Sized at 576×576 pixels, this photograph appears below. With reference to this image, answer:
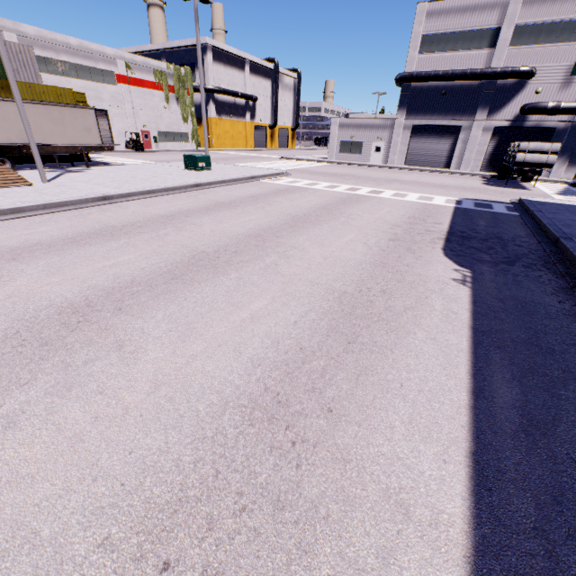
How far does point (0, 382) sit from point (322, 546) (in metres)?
3.85

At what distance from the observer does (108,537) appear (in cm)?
211

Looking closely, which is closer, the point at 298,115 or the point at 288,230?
the point at 288,230

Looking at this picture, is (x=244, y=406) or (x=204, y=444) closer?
(x=204, y=444)

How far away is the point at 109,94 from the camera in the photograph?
35750 mm

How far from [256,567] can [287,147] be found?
269ft

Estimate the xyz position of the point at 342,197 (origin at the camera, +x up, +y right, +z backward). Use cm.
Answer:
(476, 286, -1514)

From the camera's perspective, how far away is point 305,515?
2289mm

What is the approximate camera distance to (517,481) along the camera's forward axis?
2.59 meters

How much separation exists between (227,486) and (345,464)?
42.0 inches

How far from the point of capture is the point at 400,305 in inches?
209

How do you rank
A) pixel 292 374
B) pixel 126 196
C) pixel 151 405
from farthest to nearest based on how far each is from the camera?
pixel 126 196 > pixel 292 374 > pixel 151 405

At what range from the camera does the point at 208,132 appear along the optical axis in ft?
172

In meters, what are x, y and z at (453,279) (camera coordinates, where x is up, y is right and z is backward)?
(0.19, 3.71, -6.47)

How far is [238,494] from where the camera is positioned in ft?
7.87

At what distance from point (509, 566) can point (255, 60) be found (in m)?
70.1

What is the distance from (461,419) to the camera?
316 cm

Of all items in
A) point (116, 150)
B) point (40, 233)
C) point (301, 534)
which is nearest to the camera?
point (301, 534)

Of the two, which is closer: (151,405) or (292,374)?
(151,405)

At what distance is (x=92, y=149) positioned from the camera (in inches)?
769

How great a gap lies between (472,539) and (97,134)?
29138 mm

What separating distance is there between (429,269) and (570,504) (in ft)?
16.8

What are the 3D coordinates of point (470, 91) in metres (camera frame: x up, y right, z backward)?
(20.16, 18.69, -29.53)
